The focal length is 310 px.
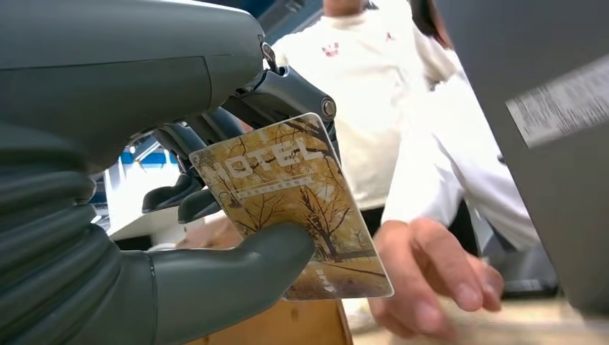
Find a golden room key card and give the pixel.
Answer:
(301, 201)

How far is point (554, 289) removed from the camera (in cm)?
25.6
